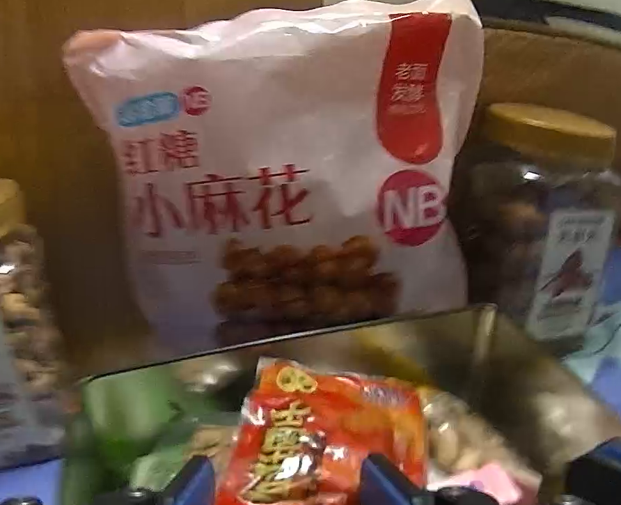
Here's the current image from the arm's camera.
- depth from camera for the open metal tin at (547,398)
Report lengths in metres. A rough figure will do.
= 0.20
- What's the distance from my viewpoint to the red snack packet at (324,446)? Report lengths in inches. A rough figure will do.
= 6
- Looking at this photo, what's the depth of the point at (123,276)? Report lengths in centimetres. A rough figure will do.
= 33
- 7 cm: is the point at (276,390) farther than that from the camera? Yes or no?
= yes
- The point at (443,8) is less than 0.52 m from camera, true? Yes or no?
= yes
